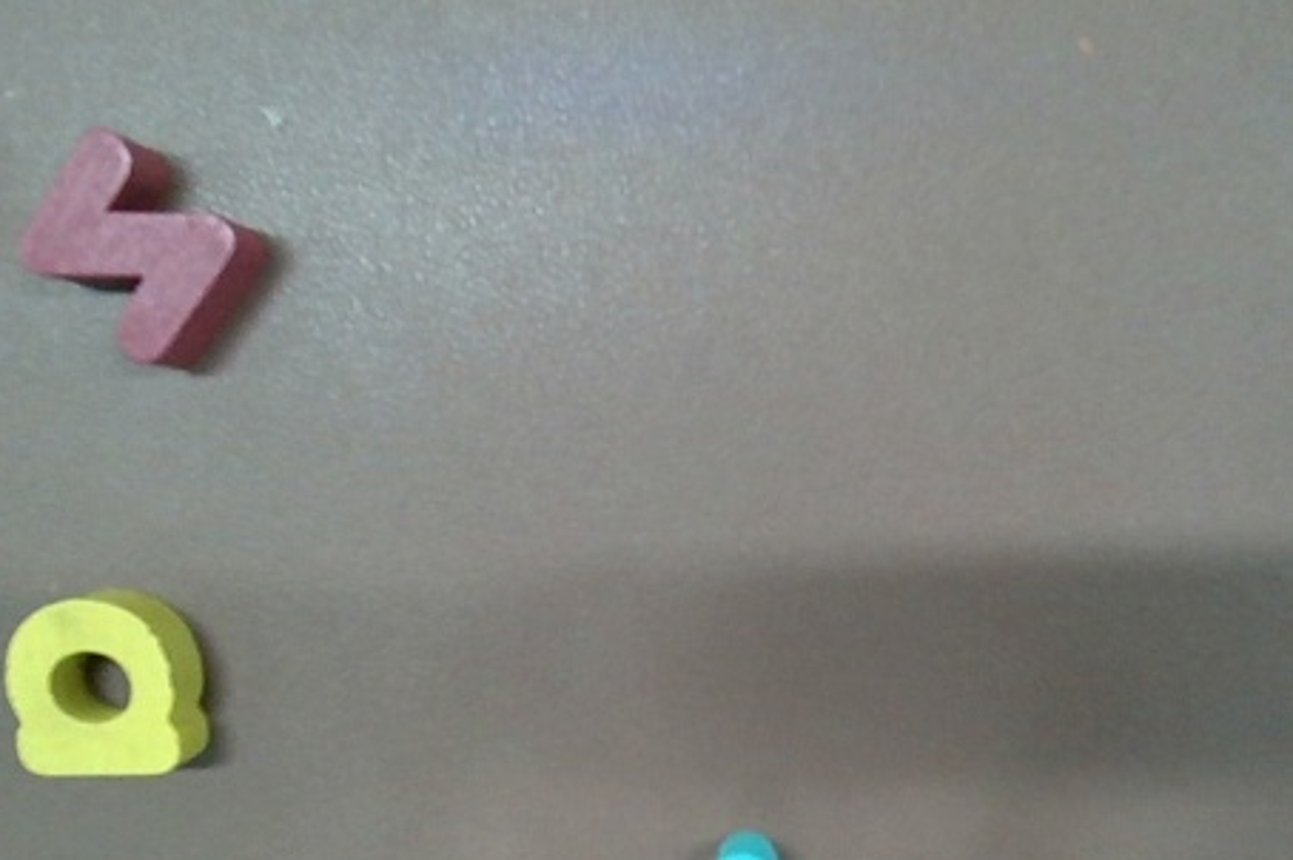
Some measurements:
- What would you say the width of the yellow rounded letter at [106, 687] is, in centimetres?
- 2.7 centimetres
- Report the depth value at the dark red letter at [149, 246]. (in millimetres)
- 140 millimetres
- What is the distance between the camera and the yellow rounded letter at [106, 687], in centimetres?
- 15.8 centimetres
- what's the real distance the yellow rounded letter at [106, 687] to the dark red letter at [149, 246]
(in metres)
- 0.063 metres
